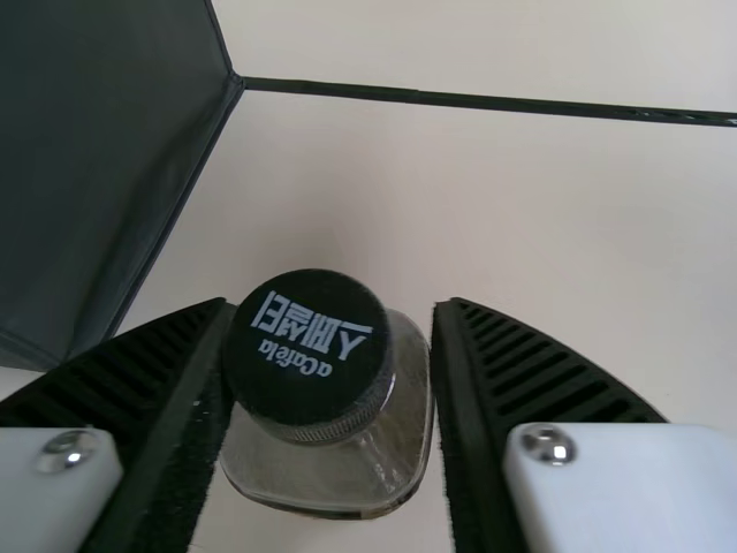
What width must the gripper clear to close on the black cap? Tell me briefly.
Answer: Side to side, the width of the black cap is about 3.8 centimetres.
How far into the scene is the black cap, counting from the camera? Tell me briefly.
Answer: In this image, the depth of the black cap is roughly 10.0 centimetres.
